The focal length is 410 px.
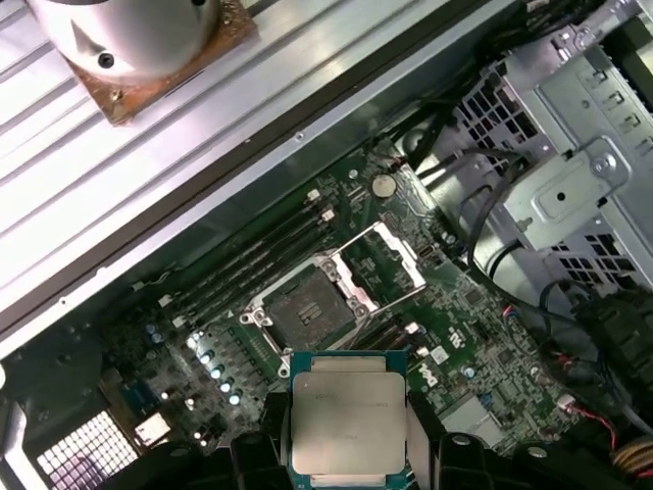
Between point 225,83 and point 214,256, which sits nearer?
point 214,256

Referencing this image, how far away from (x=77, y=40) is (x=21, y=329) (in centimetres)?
24.8

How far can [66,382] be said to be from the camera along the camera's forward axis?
249 millimetres

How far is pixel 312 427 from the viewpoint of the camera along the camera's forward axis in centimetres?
15.0

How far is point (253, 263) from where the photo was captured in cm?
34.1

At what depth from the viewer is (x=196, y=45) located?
34.6cm

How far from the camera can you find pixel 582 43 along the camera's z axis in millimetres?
260

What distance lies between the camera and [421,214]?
34.9cm

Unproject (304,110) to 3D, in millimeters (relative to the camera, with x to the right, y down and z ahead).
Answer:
(-10, -67, 196)

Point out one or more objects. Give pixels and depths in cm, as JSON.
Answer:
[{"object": "socket", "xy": [305, 307], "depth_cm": 34.1}, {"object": "cpu", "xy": [344, 420], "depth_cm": 15.0}, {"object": "silver perforated drive cage", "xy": [570, 154], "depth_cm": 27.4}]

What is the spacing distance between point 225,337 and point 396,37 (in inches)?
9.89

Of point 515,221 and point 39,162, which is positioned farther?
point 39,162

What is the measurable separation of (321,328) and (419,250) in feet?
0.35

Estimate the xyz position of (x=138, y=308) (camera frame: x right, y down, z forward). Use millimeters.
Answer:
(-156, 50, 338)

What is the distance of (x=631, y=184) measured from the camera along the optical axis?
0.27 metres

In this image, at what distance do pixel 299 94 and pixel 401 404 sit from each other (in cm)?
29.9

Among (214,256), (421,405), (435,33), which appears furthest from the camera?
(214,256)

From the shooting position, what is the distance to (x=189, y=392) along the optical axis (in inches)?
13.28
